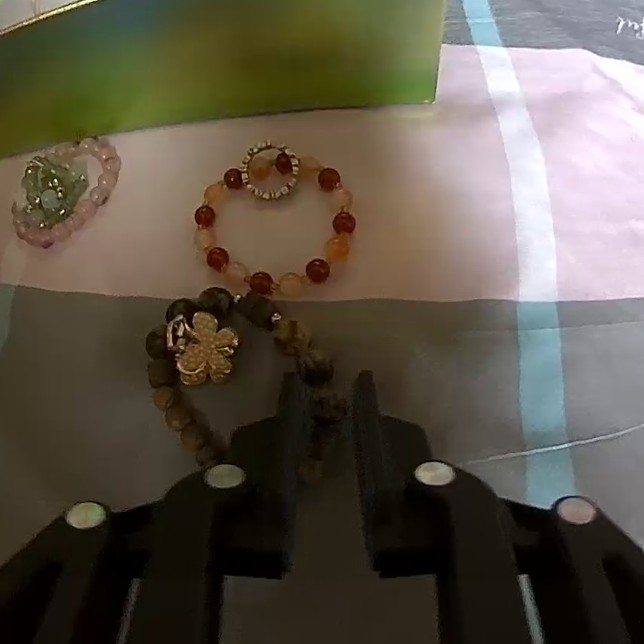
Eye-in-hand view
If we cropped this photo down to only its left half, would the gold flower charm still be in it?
yes
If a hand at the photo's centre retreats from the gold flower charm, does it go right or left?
right
